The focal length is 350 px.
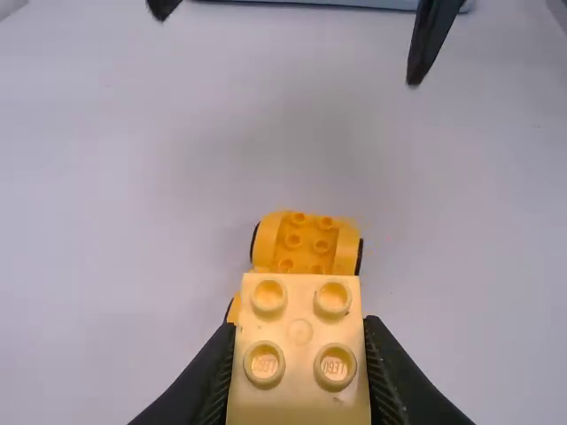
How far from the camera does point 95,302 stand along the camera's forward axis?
19.9cm

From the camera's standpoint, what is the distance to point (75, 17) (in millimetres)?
429

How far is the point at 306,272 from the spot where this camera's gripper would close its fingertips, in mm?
91

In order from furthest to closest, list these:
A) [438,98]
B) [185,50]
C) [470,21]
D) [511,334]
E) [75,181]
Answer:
[470,21], [185,50], [438,98], [75,181], [511,334]

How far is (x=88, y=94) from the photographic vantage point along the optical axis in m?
0.327

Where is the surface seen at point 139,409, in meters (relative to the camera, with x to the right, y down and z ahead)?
(-0.073, 0.094, 0.166)

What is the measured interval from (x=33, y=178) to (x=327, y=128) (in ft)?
0.764

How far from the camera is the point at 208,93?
0.324 meters

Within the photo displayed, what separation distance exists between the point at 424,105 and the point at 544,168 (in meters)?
0.107

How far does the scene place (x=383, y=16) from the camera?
416 millimetres

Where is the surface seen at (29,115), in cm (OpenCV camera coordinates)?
(-23.5, -9.0, 30.8)

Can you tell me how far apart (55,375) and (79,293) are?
1.79 inches

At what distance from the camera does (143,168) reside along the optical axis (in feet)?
0.869

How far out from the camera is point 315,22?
40.8 centimetres

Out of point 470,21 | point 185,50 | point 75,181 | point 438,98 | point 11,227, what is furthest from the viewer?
point 470,21

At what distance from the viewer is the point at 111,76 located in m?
0.345

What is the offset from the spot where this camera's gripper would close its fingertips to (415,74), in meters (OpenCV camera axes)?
(0.043, -0.084, 0.026)

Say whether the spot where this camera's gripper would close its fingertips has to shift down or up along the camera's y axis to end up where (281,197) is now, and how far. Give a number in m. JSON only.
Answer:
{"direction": "up", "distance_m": 0.048}

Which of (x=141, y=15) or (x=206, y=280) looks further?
(x=141, y=15)

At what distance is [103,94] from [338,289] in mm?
331

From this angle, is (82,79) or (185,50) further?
(185,50)

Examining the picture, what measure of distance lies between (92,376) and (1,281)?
0.093 metres

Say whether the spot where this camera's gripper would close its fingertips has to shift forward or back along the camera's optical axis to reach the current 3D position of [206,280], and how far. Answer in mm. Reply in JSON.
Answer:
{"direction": "forward", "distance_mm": 112}

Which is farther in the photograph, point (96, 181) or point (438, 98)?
point (438, 98)

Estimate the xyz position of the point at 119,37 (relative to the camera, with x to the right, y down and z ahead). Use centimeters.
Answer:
(-19.8, -20.5, 39.4)

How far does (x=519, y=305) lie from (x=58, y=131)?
366mm

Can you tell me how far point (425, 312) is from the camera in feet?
0.633
